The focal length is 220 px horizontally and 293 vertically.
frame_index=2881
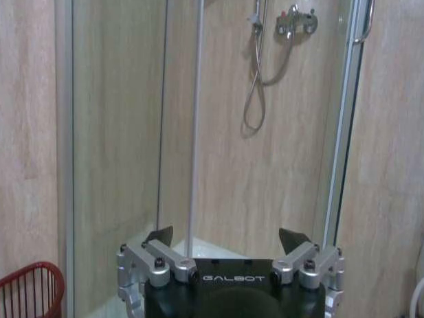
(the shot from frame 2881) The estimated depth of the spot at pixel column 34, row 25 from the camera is 25.7 inches.
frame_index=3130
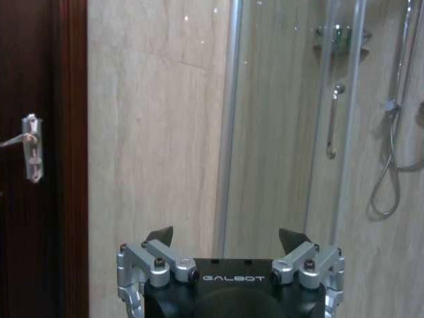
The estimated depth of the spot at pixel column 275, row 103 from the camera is 27.5 inches.
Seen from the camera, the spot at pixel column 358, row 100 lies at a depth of 45.6 inches.
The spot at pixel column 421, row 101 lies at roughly 40.6 inches from the camera.
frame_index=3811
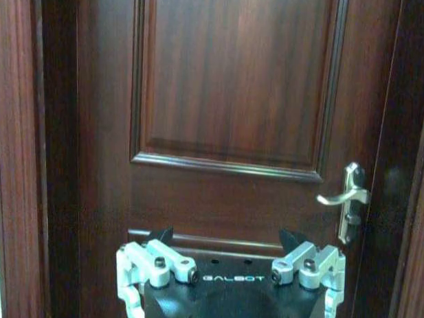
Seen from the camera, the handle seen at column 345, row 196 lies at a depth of 18.4 inches.
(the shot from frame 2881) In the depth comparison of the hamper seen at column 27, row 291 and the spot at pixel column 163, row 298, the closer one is the spot at pixel column 163, row 298.
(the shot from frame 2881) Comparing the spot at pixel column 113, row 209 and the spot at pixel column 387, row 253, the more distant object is the spot at pixel column 387, row 253.
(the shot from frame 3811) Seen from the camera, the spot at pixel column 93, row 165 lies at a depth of 19.7 inches.
